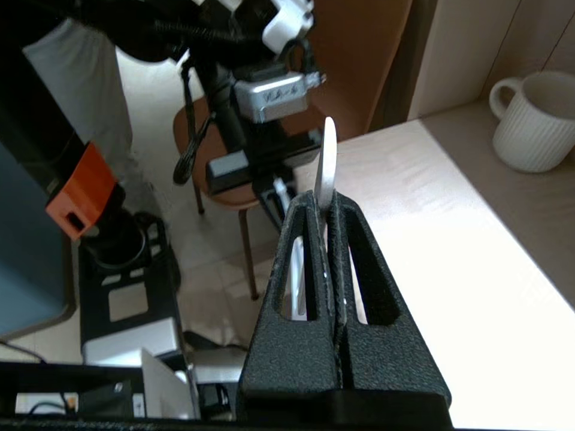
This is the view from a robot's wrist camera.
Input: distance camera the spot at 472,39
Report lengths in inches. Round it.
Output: 19 in.
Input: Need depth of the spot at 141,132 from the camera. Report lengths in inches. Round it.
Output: 68 in.
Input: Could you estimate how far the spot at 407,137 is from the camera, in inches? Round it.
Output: 22 in.
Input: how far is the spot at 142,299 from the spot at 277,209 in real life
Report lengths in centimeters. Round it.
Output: 40 cm.
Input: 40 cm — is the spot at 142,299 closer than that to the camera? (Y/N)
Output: N.
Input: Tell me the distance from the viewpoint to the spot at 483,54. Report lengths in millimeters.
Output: 520 mm.
